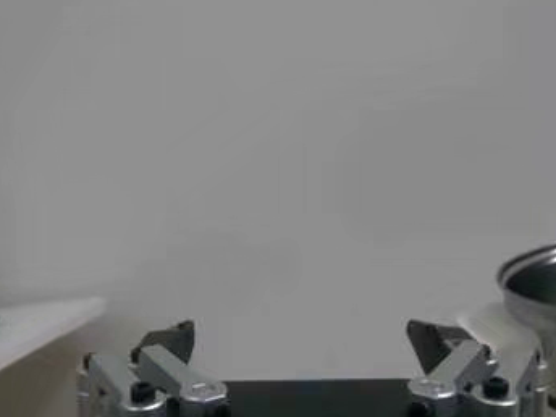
Camera-to-pixel <71, 388> range?
Answer:
~30.3 inches
Give me the direct distance from pixel <126, 283> to pixel <522, 332>.
Answer:
~21.1 inches
Depth of pixel <345, 327> minus depth of pixel <524, 259>?
Answer:
~8.8 inches
Pixel <65, 84> is how far from the camera?
Answer:
~29.1 inches
Pixel <341, 183> is how far from the camera?
Answer:
~27.3 inches
